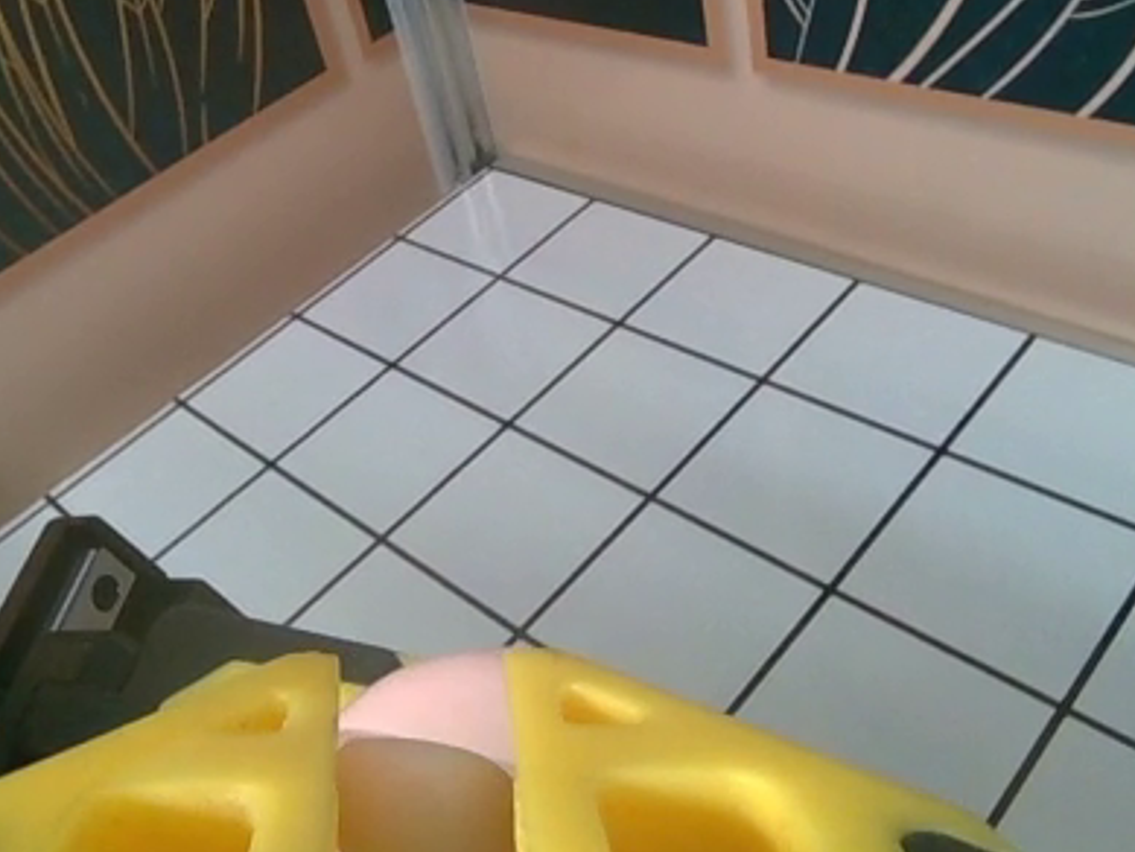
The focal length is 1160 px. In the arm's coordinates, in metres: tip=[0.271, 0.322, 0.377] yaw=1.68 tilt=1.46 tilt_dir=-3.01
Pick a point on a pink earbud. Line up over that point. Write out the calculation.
Pink earbud: at (433, 835)
Where the gripper would land: (441, 753)
Offset right in the image ≈ -0.002 m
Offset up in the image ≈ -0.006 m
Image right, in the arm's axes = (cos(yaw), sin(yaw)) = (cos(1.68), sin(1.68)) = (-0.109, 0.994)
Image up, in the arm's axes = (-sin(yaw), cos(yaw)) = (-0.994, -0.109)
Move = offset right * image right + offset up * image up = -0.002 * (-0.109, 0.994) + (-0.006) * (-0.994, -0.109) = (0.006, -0.001) m
New position = tip + move = (0.271, 0.322) + (0.006, -0.001) = (0.277, 0.321) m
Length of the move = sqrt(0.006^2 + (-0.001)^2) = 0.006 m
Lined up before moving (within 0.02 m)? 0.006 < 0.02, so yes
